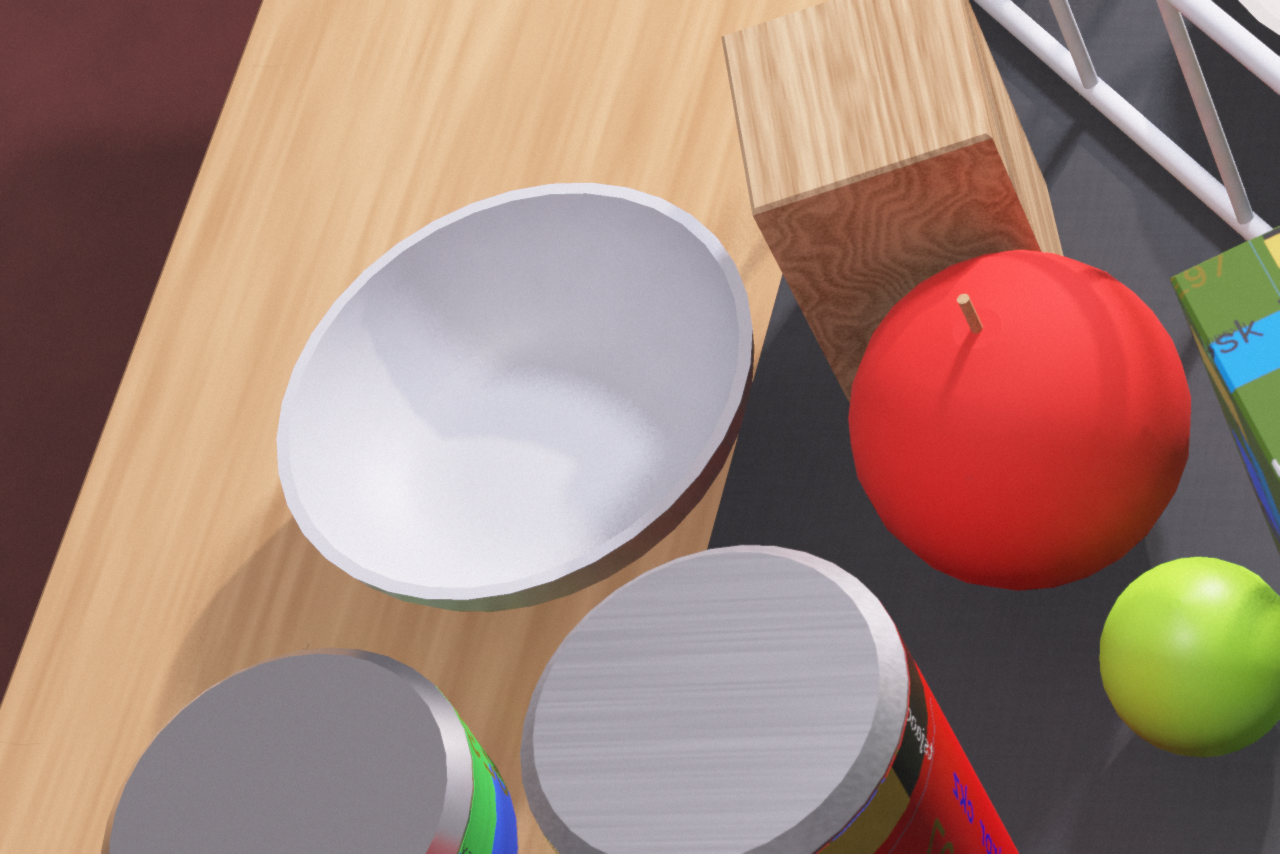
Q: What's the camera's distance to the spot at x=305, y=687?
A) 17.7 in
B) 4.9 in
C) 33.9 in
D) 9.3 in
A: C) 33.9 in
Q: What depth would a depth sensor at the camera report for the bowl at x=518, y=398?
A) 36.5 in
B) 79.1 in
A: A) 36.5 in
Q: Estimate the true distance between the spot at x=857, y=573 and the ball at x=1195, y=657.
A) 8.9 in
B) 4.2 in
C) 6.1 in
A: B) 4.2 in
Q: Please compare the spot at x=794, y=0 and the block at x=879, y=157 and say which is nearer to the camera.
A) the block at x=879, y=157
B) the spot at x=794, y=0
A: A) the block at x=879, y=157
